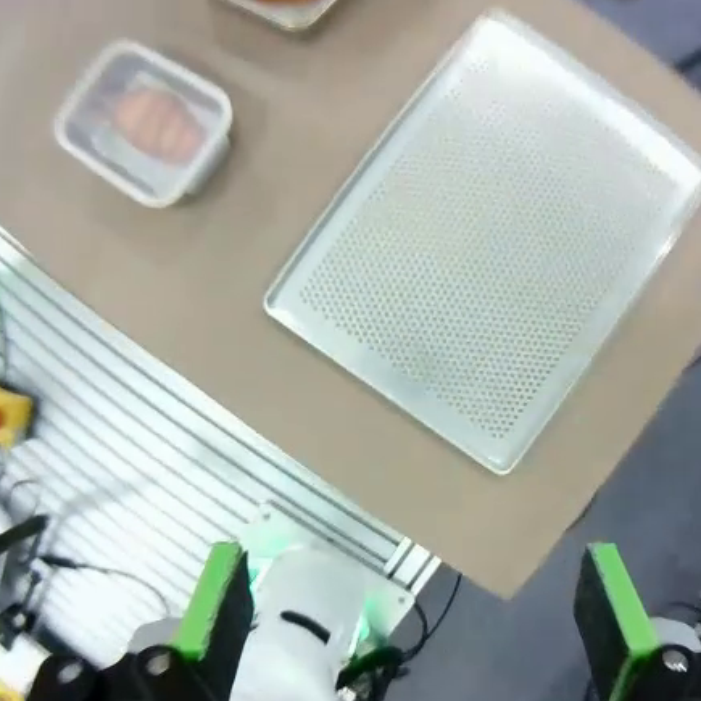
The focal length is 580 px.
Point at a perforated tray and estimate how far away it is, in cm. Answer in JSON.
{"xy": [469, 269], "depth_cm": 57.7}
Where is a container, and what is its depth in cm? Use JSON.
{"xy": [141, 120], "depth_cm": 51.5}
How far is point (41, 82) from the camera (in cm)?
55.0
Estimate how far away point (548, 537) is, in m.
0.61
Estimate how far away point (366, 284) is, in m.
0.58
